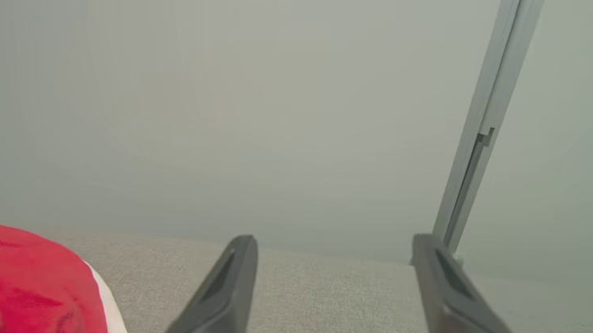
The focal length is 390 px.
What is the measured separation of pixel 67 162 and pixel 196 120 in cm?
23.4

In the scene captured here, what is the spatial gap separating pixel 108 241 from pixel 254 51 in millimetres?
361

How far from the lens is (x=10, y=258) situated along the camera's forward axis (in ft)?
0.984

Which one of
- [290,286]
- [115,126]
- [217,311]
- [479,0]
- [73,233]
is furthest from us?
[115,126]

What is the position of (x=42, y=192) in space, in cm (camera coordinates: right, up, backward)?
(-43.6, -4.6, -71.8)

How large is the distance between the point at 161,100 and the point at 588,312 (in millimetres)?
669

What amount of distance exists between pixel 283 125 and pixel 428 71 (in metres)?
0.256

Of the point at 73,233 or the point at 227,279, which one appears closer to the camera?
the point at 227,279

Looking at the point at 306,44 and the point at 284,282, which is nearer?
the point at 284,282

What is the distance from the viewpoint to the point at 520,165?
2.271ft

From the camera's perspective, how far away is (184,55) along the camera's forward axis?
0.649 metres

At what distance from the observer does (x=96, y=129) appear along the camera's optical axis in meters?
0.684

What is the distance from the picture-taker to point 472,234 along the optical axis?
738mm

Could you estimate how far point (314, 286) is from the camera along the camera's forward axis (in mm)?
375

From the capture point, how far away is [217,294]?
85 mm

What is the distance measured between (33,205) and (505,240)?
2.899 ft

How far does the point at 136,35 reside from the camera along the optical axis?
64.2cm

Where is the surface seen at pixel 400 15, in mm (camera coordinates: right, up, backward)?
(161, 233, -624)

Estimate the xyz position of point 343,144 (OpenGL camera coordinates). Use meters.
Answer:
(0.081, 0.037, -0.684)

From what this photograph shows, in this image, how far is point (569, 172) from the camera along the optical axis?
68.9cm

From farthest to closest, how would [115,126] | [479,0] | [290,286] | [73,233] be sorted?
[115,126] > [479,0] > [73,233] > [290,286]

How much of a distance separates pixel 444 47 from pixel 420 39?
41 mm

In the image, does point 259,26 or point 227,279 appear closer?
point 227,279
